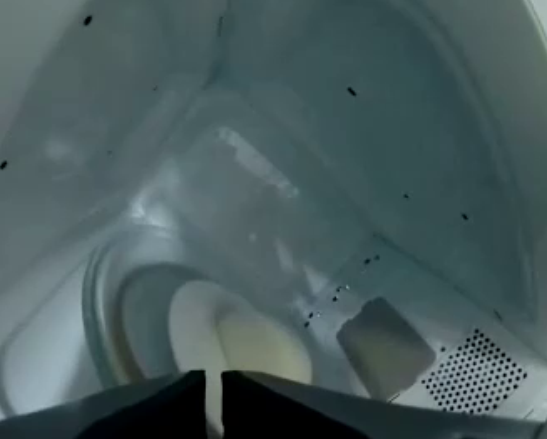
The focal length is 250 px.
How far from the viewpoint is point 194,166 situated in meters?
0.281

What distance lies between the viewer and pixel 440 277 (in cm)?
23.9

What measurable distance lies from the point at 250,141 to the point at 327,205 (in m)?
0.125

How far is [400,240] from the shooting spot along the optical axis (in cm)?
28.6

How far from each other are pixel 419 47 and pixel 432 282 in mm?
222

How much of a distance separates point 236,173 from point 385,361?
0.837 ft

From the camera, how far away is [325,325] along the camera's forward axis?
30.6cm

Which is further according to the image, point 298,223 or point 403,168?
point 298,223

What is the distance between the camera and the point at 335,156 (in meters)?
0.257

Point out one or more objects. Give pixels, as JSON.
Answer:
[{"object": "plate", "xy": [188, 325]}]

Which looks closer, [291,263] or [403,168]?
[403,168]

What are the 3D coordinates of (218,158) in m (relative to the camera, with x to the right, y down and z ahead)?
(-0.062, -0.072, 0.286)

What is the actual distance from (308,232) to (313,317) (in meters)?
0.115

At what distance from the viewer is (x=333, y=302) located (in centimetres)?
32.3

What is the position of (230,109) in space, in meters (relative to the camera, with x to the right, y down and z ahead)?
(-0.045, -0.123, 0.268)

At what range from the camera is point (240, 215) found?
1.022ft

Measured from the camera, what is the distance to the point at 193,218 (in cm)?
29.7

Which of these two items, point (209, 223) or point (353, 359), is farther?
point (209, 223)
